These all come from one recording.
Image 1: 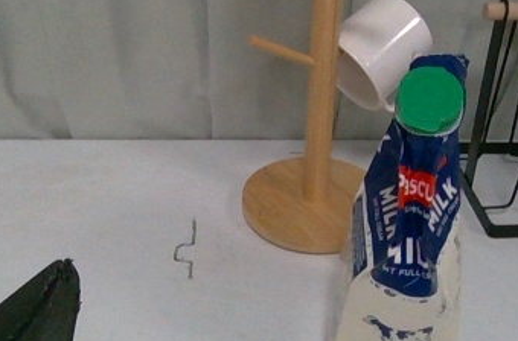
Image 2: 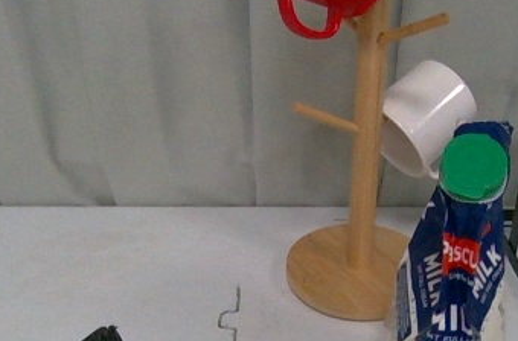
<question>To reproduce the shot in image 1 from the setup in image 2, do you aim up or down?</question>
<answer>down</answer>
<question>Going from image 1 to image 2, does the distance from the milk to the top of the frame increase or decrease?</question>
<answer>increase</answer>
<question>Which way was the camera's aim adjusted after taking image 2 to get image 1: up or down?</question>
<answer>down</answer>
